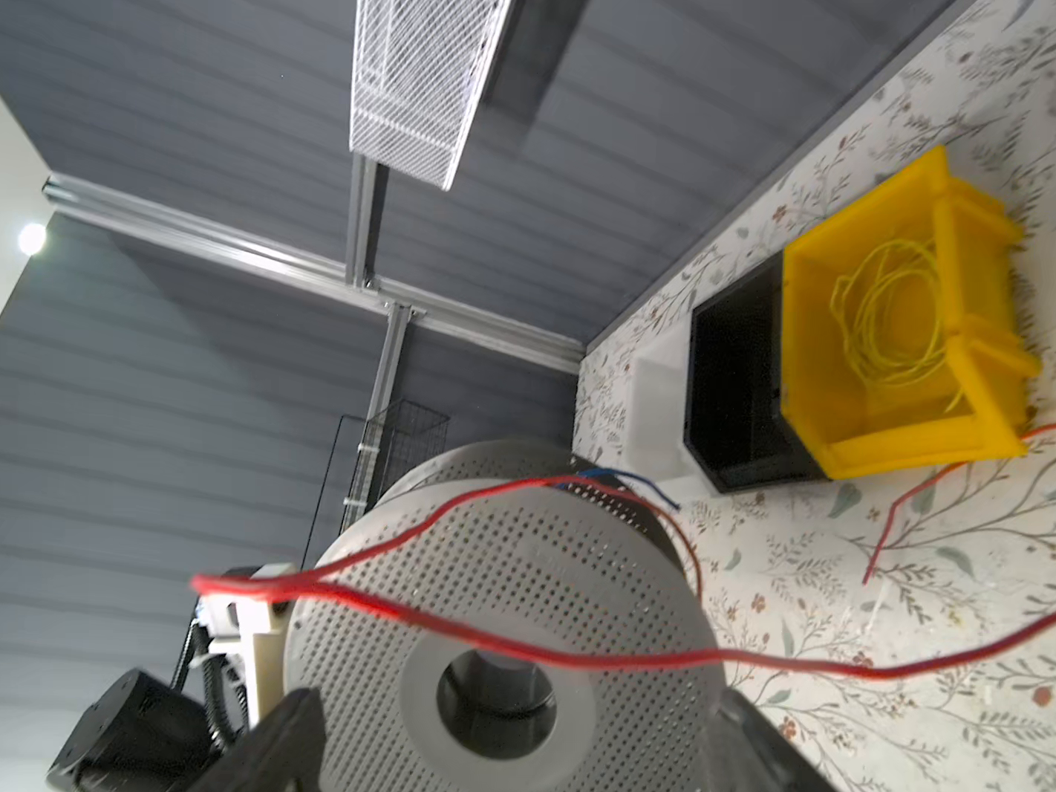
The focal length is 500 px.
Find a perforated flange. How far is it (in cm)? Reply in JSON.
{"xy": [533, 565], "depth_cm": 20.3}
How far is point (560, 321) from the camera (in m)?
0.991
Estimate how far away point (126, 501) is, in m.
0.742
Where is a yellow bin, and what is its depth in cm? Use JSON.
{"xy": [879, 444], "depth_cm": 34.7}
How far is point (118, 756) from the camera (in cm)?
28.6
